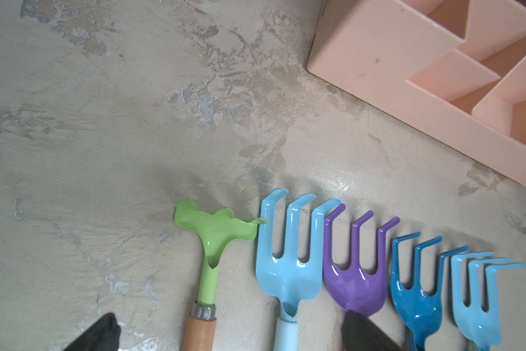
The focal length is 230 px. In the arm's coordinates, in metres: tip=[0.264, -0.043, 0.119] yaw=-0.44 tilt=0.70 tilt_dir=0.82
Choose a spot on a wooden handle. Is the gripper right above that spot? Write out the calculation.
Wooden handle: pixel (200, 330)
Where the gripper would land: (206, 285)
Offset right in the image: about -0.004 m
Offset up in the image: about -0.029 m
Image right, in the arm's axes = (cos(yaw), sin(yaw)) = (cos(-0.44), sin(-0.44)) = (0.905, -0.426)
Image up, in the arm's axes = (-sin(yaw), cos(yaw)) = (0.426, 0.905)
Move = offset right * image right + offset up * image up = -0.004 * (0.905, -0.426) + (-0.029) * (0.426, 0.905) = (-0.016, -0.025) m
Goal = tip + move = (0.264, -0.043) + (-0.016, -0.025) = (0.248, -0.068) m
Distance to move = sqrt((-0.016)^2 + (-0.025)^2) = 0.030 m
Lined up (within 0.02 m)? 0.030 >= 0.02, so no
